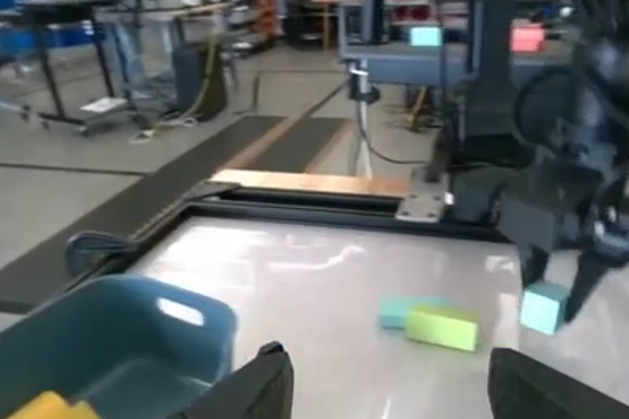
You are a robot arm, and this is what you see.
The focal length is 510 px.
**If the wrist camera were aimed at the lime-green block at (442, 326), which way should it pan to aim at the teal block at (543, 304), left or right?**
Right

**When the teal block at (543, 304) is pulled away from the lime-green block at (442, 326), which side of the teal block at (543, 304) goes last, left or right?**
Left

